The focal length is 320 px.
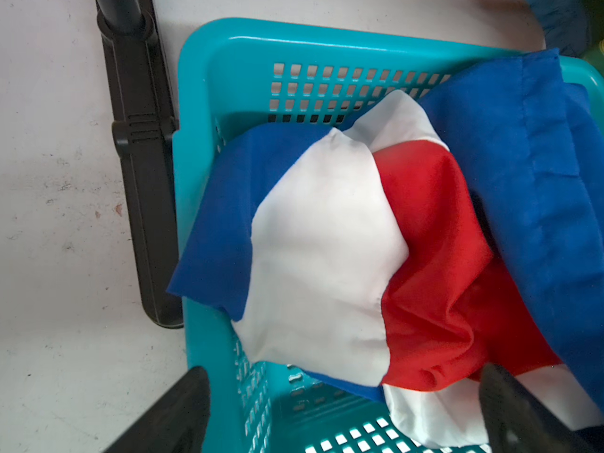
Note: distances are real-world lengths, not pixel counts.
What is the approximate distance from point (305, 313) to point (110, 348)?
14.0cm

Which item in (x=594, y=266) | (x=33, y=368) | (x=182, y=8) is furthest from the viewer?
(x=182, y=8)

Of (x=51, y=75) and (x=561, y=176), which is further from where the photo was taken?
(x=51, y=75)

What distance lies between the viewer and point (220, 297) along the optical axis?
0.132 meters

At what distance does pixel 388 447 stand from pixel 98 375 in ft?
0.606

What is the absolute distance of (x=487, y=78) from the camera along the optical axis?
6.64 inches

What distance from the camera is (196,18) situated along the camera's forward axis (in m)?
0.287

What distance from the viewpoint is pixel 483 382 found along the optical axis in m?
0.090

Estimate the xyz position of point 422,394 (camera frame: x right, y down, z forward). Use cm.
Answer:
(7.4, 9.4, 18.8)

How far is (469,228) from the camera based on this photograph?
14.7 centimetres

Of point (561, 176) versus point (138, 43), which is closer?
point (561, 176)

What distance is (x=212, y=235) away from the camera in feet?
0.447

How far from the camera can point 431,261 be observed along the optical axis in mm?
161

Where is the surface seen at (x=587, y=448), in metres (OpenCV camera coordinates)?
(0.057, 0.042, 0.058)

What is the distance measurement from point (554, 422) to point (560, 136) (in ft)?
0.448

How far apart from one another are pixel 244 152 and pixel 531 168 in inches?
5.47

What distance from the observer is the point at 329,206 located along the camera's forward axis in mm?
165
